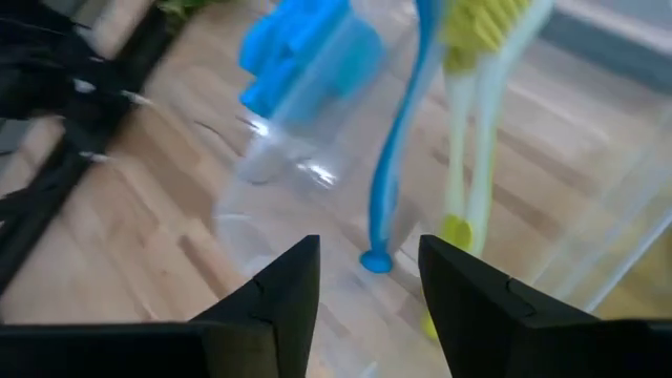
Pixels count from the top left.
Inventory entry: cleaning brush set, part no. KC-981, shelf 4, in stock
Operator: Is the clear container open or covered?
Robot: The clear container is open at the top.
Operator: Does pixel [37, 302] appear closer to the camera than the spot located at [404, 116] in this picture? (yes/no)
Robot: no
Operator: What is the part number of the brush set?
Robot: The part number of the brush set is KC-981.
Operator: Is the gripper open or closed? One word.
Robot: Open
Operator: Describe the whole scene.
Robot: A black gripper reaches over a clear plastic container on a wood-look surface. Long-handled items in blue and yellow-green are in the container, and a bright blue object is near its edge. The picture is blurry, with dark equipment at the left.
